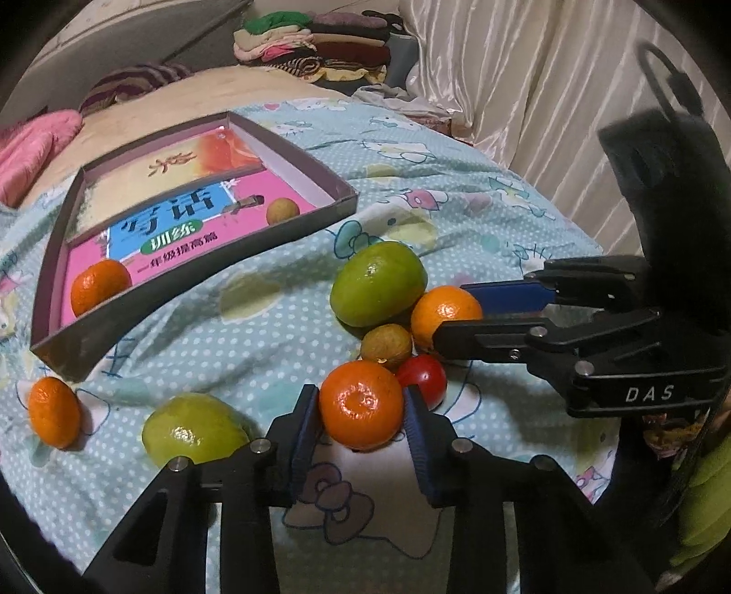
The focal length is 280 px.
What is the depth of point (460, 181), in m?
0.277
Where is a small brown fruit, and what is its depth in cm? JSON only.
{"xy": [386, 345], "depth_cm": 13.8}
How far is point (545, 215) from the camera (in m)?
0.274
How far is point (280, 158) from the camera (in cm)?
22.4
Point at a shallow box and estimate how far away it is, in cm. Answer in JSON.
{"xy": [320, 224], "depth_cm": 15.4}
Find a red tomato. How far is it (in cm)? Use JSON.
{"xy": [423, 375], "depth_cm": 12.6}
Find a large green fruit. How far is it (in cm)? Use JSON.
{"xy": [378, 283], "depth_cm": 13.3}
